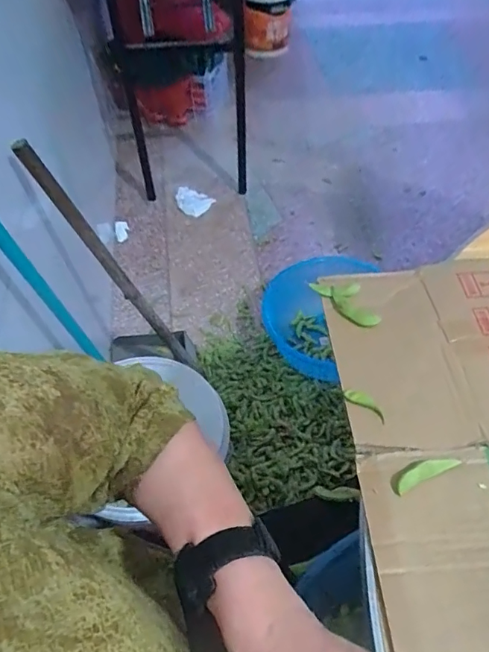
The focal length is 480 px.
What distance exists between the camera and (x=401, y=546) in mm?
347

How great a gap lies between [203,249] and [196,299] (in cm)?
25.0

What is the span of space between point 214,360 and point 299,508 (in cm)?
82.8

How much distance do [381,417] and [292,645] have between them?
229 millimetres

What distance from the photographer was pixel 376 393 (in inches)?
17.16

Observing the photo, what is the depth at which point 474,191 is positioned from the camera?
6.091ft

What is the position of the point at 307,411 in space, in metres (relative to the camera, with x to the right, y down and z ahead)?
(0.166, 0.229, 1.221)

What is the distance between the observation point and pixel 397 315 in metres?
0.499

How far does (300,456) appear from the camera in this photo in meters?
1.110

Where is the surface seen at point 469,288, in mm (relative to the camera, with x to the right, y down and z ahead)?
(245, -38, 519)

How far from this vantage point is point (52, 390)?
0.913ft

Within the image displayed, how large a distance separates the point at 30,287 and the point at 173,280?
898 millimetres

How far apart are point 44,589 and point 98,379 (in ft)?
0.461

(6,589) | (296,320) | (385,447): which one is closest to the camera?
(6,589)

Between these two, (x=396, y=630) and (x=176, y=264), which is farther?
(x=176, y=264)

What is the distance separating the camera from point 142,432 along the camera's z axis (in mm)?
314

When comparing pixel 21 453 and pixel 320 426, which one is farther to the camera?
pixel 320 426

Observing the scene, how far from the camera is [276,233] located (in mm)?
1797

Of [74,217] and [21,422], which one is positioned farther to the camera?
[74,217]

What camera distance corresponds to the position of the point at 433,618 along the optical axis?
0.311m

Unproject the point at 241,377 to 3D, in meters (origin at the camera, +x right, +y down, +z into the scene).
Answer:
(-0.006, 0.151, 1.329)

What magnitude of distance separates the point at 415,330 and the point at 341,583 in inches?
11.11

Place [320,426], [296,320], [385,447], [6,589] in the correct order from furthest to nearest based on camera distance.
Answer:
1. [296,320]
2. [320,426]
3. [385,447]
4. [6,589]
